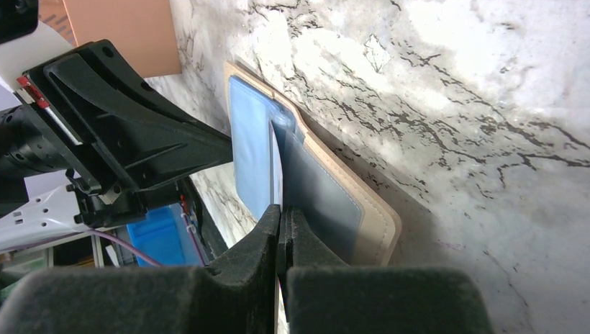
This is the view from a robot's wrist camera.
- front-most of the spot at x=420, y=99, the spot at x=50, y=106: The spot at x=420, y=99.
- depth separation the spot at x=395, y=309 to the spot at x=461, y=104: 5 cm.
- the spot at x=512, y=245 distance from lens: 8 cm.
